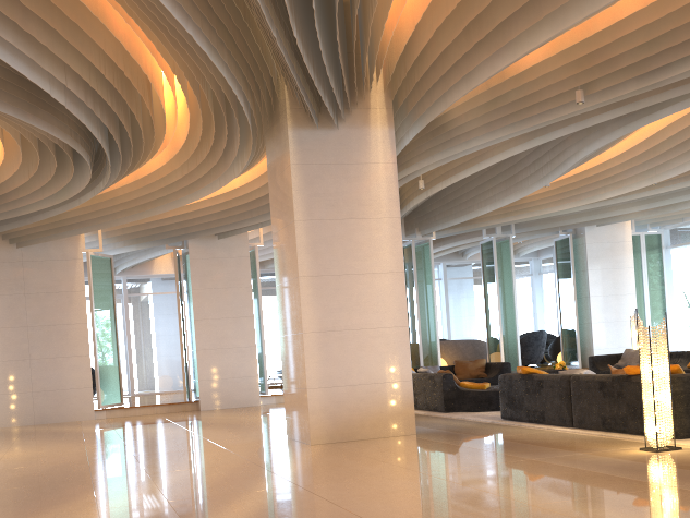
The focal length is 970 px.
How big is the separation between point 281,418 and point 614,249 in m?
10.7

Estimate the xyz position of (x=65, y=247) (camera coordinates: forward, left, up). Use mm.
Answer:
(19724, 5582, 218)

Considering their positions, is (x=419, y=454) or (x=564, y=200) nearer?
(x=419, y=454)

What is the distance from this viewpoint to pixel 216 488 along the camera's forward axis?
7.63m

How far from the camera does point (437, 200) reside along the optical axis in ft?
64.5

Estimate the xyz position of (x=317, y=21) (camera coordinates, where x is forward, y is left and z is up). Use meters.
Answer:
(8.19, 0.22, 1.94)

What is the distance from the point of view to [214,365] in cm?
1996

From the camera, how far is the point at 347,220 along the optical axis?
11.0m

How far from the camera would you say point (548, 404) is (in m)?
10.6

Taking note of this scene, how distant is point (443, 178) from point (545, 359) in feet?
44.9

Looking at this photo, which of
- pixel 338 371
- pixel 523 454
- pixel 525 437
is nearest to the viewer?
pixel 523 454

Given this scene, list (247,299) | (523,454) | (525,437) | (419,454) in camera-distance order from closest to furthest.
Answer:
1. (523,454)
2. (419,454)
3. (525,437)
4. (247,299)

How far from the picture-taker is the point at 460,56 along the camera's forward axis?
9.20 metres

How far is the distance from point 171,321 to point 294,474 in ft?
65.1

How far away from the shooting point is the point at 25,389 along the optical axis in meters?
19.2

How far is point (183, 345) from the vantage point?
20.7 m

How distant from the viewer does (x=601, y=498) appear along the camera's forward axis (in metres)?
5.76

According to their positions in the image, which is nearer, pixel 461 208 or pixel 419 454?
pixel 419 454

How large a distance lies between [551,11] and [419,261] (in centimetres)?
1477

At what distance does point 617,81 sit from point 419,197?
6972mm

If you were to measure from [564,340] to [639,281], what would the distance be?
7.64 ft

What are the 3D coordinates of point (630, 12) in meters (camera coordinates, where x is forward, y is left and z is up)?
(9.06, -2.63, 2.26)
